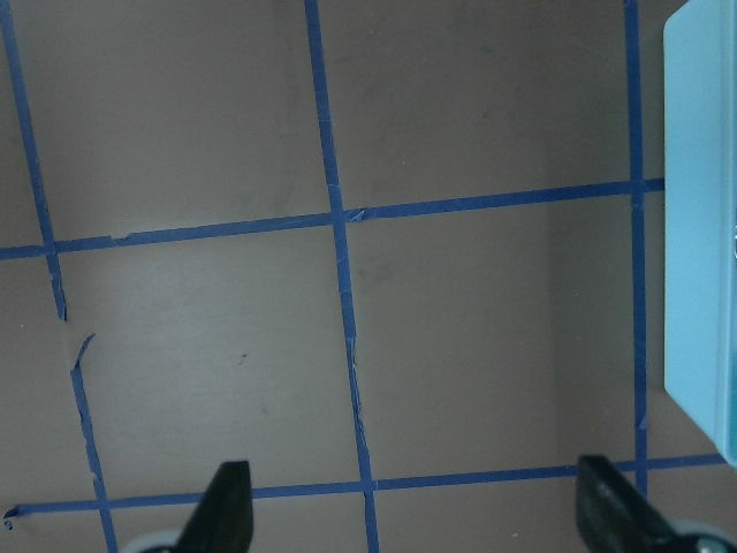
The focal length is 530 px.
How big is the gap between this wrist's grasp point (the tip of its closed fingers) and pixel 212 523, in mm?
66

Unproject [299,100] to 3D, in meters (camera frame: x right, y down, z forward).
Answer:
(-0.059, -0.135, 0.416)

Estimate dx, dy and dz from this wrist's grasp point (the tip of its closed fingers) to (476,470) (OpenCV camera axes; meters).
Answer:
(0.078, 0.114, 0.308)

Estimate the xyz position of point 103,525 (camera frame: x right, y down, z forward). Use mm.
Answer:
(-256, 237, 497)

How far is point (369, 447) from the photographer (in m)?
0.47

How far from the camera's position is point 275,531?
1.606 ft

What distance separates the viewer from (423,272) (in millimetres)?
437

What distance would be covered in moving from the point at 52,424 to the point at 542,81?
511 mm

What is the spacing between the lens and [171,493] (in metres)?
0.49

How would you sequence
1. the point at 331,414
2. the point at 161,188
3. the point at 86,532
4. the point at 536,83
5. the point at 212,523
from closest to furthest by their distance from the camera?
the point at 212,523
the point at 536,83
the point at 161,188
the point at 331,414
the point at 86,532

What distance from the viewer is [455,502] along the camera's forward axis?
47.5 cm

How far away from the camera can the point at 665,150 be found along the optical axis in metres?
0.41

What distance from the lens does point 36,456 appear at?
1.593ft

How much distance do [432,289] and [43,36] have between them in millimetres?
368

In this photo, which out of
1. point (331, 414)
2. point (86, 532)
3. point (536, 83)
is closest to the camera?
point (536, 83)

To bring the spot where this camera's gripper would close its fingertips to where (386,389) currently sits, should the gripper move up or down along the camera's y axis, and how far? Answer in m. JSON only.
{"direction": "down", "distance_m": 0.041}

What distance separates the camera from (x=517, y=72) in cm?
40.5

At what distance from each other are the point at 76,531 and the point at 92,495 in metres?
0.04

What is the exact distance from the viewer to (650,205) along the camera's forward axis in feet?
1.38

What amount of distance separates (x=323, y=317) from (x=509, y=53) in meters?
0.26

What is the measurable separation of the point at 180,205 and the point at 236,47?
0.435ft

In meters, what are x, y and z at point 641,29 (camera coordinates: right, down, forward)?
(0.199, -0.182, 0.395)

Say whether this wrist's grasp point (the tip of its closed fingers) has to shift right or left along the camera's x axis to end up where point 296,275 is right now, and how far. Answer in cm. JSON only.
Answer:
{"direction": "left", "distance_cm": 7.7}

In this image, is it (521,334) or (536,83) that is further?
(521,334)

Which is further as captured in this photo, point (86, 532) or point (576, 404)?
point (86, 532)

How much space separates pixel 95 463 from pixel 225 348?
0.17 m
